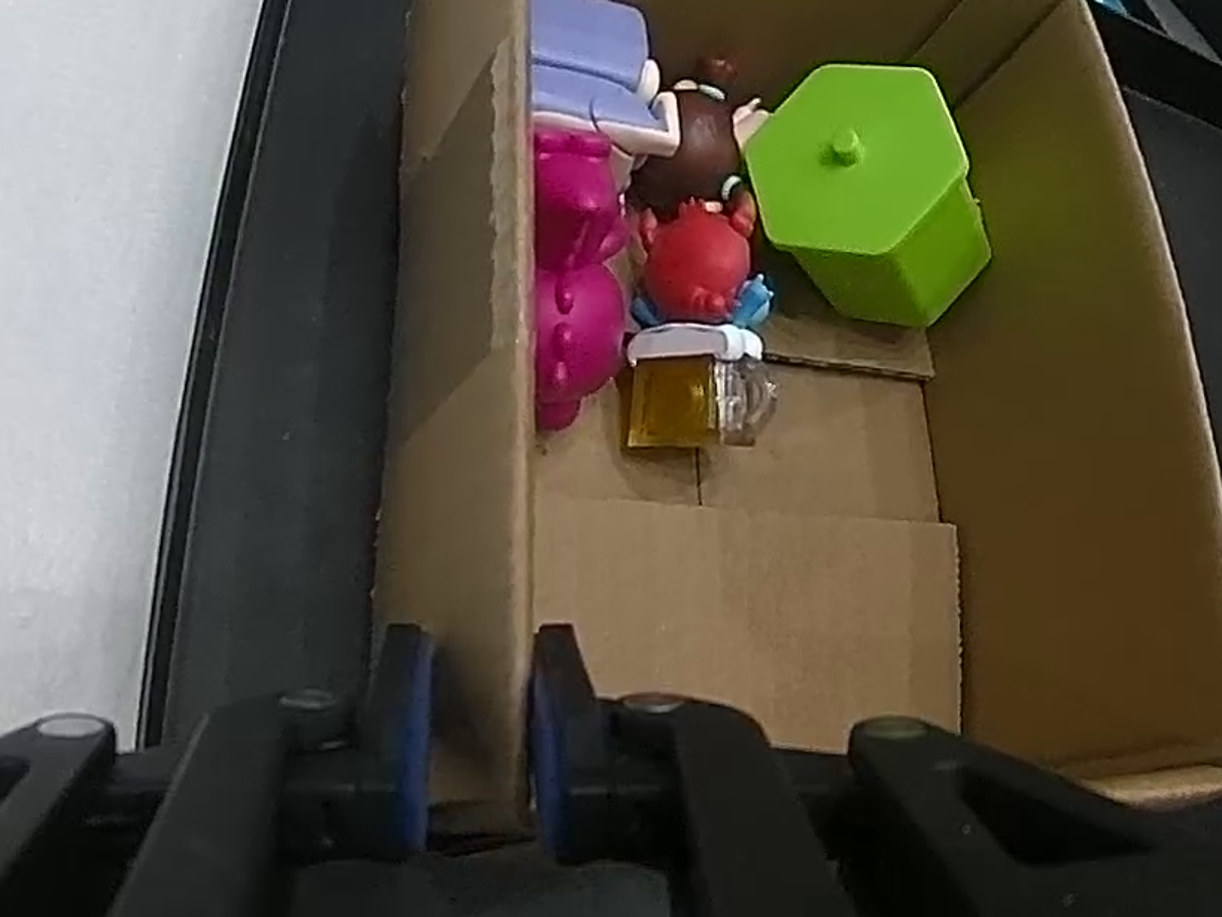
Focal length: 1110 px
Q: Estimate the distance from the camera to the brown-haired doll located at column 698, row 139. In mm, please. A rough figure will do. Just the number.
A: 275
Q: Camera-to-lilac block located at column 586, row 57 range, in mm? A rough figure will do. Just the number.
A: 258
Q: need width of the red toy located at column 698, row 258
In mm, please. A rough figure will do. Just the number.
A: 26
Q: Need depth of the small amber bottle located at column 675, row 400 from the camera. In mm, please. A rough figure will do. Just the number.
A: 260
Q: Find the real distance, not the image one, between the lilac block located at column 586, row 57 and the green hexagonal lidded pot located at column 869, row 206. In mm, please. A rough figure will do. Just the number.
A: 77
